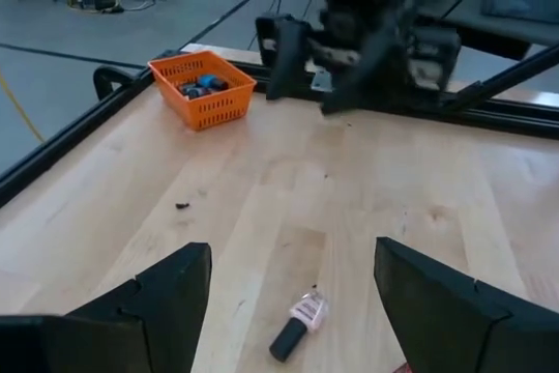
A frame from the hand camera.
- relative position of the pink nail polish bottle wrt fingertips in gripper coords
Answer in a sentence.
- The arm brings its fingertips to the pink nail polish bottle by translating the gripper 1.1 in right, 5.1 in down and 4.9 in forward.
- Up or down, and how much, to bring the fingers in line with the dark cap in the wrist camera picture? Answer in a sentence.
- In the wrist view, the vertical jog that puts the tool tip in line with the dark cap is 5.5 in down.
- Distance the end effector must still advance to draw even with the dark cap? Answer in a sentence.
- In the gripper's forward direction, the gap from the tips to the dark cap measures 3.8 in.
